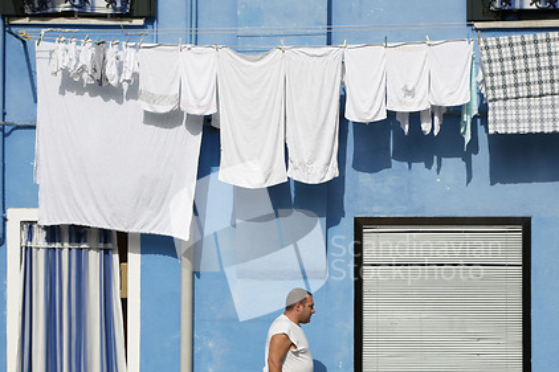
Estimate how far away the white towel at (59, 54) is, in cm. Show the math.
Endpoints: (59, 38), (58, 73)
True size ~ 31.6 cm
Size in the image = sqrt((59 - 58)**2 + (73 - 38)**2) = 35 px
Focal length ~ 830 px
Depth = focal length * true size / size in the image = 830 * 31.6 / 35 = 749.4 cm
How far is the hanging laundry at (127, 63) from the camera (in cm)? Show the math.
Endpoints: (129, 43), (128, 84)
True size ~ 36.7 cm
Size in the image = sqrt((129 - 128)**2 + (84 - 43)**2) = 41 px
Depth = focal length * true size / size in the image = 830 * 36.7 / 41 = 743.0 cm
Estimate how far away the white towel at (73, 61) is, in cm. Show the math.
Endpoints: (72, 38), (72, 78)
True size ~ 35.4 cm
Size in the image = 78 - 38 = 40 px
Depth = focal length * true size / size in the image = 830 * 35.4 / 40 = 734.5 cm
